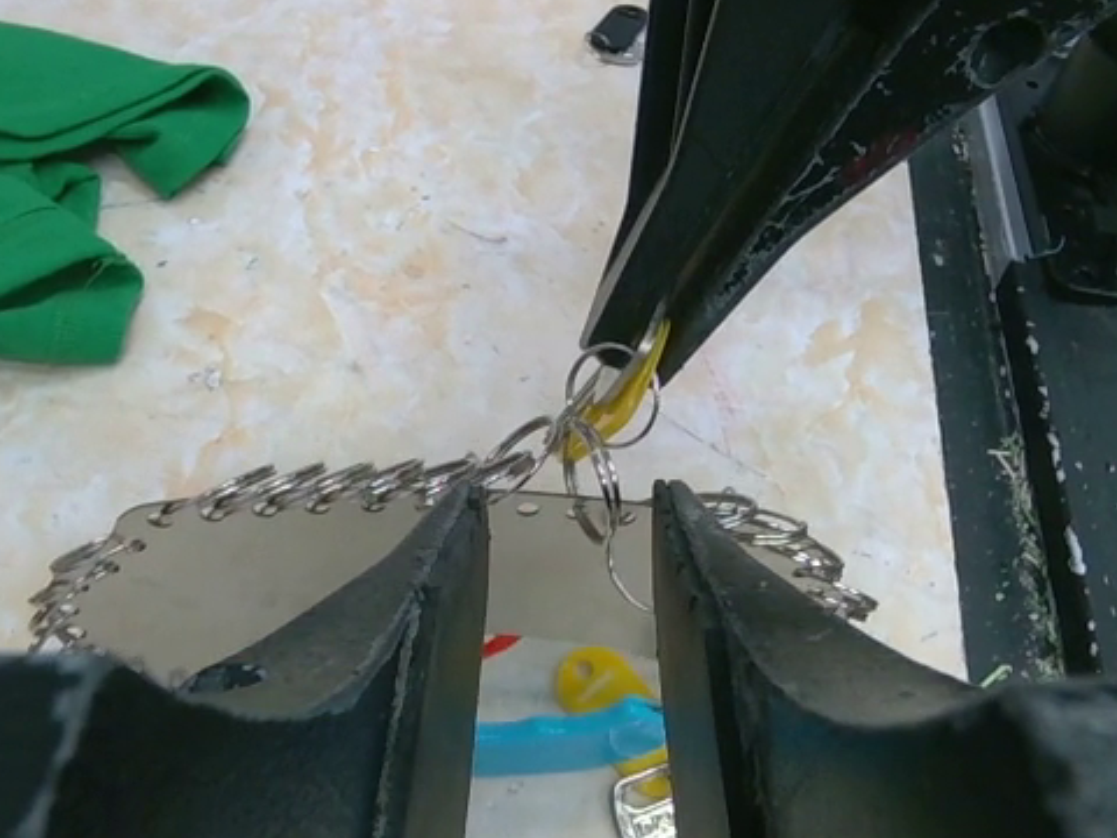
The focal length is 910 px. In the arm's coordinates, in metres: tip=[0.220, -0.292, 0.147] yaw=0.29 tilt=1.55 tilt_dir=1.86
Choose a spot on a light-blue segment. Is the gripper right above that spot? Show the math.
Light-blue segment: at (550, 736)
Going straight down, the gripper lands at: (562, 746)
Gap right in the image ≈ -0.003 m
Gap up in the image ≈ 0.002 m
Image right, in the arm's axes = (cos(yaw), sin(yaw)) = (cos(0.29), sin(0.29)) = (0.958, 0.286)
Image up, in the arm's axes = (-sin(yaw), cos(yaw)) = (-0.286, 0.958)
Move = gap right × image right + gap up × image up = -0.003 × (0.958, 0.286) + 0.002 × (-0.286, 0.958) = (-0.003, 0.001) m
New position = tip + move = (0.220, -0.292) + (-0.003, 0.001) = (0.217, -0.291) m
Distance to move = √((-0.003)² + 0.001²) = 0.003 m
Lined up (within 0.02 m)? 0.003 < 0.02, so yes
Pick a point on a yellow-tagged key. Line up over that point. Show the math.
Yellow-tagged key: at (629, 368)
Going straight down, the gripper lands at: (562, 746)
Gap right in the image ≈ 0.010 m
Gap up in the image ≈ 0.019 m
Image right, in the arm's axes = (cos(yaw), sin(yaw)) = (cos(0.29), sin(0.29)) = (0.958, 0.286)
Image up, in the arm's axes = (-sin(yaw), cos(yaw)) = (-0.286, 0.958)
Move = gap right × image right + gap up × image up = 0.010 × (0.958, 0.286) + 0.019 × (-0.286, 0.958) = (0.004, 0.021) m
New position = tip + move = (0.220, -0.292) + (0.004, 0.021) = (0.224, -0.271) m
Distance to move = √(0.004² + 0.021²) = 0.021 m
Lined up already (within 0.02 m)? 0.021 ≥ 0.02, so no
